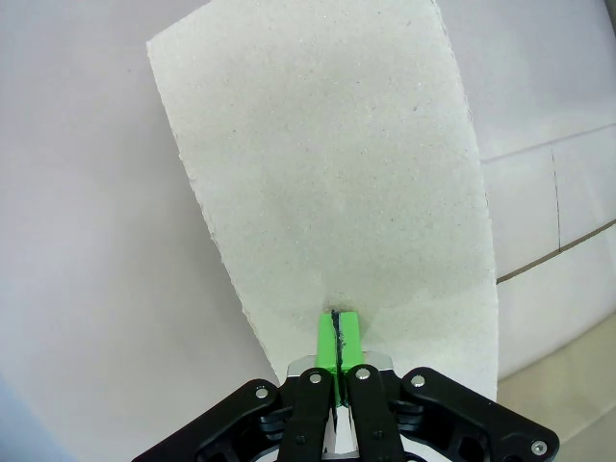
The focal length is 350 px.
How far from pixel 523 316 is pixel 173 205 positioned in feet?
0.979

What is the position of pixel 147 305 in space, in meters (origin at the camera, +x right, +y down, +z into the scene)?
(-0.124, 0.056, 0.250)

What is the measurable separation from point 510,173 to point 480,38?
0.101 meters

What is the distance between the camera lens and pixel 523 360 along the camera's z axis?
0.280m

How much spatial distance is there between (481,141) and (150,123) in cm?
22.6

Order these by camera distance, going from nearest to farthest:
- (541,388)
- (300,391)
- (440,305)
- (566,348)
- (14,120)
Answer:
(300,391) → (440,305) → (14,120) → (541,388) → (566,348)

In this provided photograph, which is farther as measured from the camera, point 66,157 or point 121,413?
point 121,413

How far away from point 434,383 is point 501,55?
0.223 m

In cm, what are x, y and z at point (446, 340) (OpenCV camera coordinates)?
(6.4, 4.8, 14.5)

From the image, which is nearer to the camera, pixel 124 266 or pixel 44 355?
pixel 124 266

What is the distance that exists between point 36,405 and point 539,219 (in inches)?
22.31

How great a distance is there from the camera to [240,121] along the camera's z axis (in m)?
0.131

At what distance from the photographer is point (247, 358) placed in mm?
268

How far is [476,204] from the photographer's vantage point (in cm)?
12.2

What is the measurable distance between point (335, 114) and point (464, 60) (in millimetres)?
143

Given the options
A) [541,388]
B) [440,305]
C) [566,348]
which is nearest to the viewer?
[440,305]

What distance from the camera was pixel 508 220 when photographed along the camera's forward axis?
0.235m

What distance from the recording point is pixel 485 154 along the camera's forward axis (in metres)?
0.219

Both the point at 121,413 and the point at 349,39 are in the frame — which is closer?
the point at 349,39

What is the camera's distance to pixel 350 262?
0.463ft

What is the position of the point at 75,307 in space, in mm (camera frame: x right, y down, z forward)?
(-198, 63, 250)

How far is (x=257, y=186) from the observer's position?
13.9cm

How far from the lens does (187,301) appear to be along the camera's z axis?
0.818 feet
